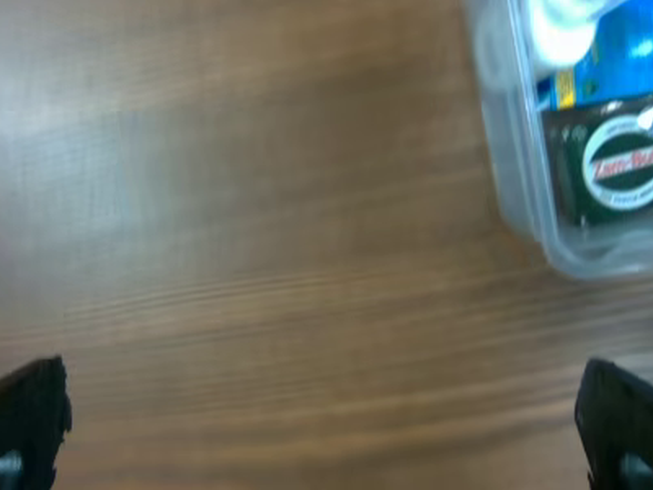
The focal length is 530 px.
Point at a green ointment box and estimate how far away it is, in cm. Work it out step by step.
Location: (616, 178)
Edges: (600, 107), (626, 217)
Size in the image = sqrt((626 - 600)**2 + (217 - 107)**2) = 113 px
Physical size ~ 7.0 cm
Depth = focal length * physical size / size in the image = 530 * 7.0 / 113 = 32.8 cm
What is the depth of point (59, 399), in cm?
9.4
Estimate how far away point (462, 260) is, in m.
0.353
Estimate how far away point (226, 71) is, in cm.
35.1
